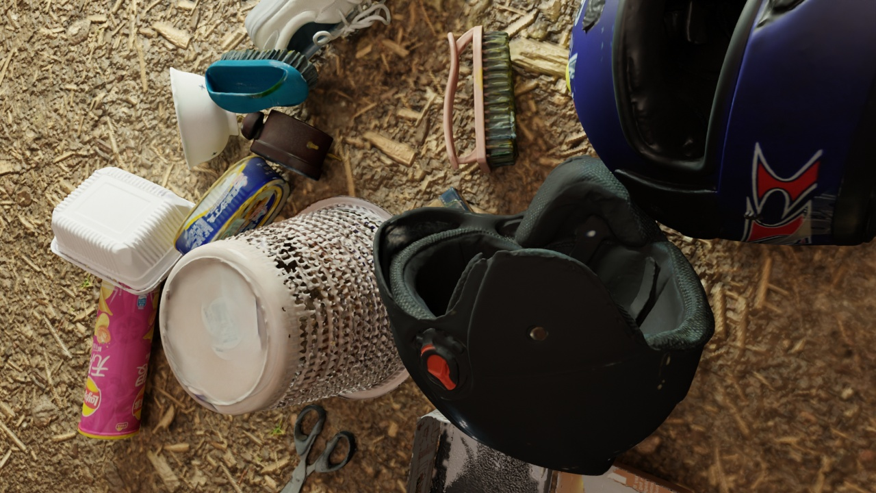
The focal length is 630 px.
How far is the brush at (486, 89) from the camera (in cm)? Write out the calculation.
Edge pixels: (478, 26), (484, 169)
Physical size parallel to the image plane ≈ 14.4 cm
Size in pixels = √((484 − 478)² + (169 − 26)²) = 143 px
Depth = focal length × physical size ÷ size in pixels = 630 × 14.4 ÷ 143 = 63.4 cm
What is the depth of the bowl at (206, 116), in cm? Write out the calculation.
Edge pixels: (171, 67), (192, 167)
Physical size parallel to the image plane ≈ 12.2 cm
Size in pixels = √((192 − 171)² + (167 − 67)²) = 102 px
Depth = focal length × physical size ÷ size in pixels = 630 × 12.2 ÷ 102 = 75.4 cm
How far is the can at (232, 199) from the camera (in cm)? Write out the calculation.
Edge pixels: (271, 165), (182, 254)
Physical size parallel to the image plane ≈ 14.6 cm
Size in pixels = √((271 − 182)² + (254 − 165)²) = 126 px
Depth = focal length × physical size ÷ size in pixels = 630 × 14.6 ÷ 126 = 73.0 cm
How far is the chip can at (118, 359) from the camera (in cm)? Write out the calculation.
Edge pixels: (128, 291), (106, 439)
Physical size parallel to the image plane ≈ 18.9 cm
Size in pixels = √((128 − 106)² + (439 − 291)²) = 150 px
Depth = focal length × physical size ÷ size in pixels = 630 × 18.9 ÷ 150 = 79.4 cm
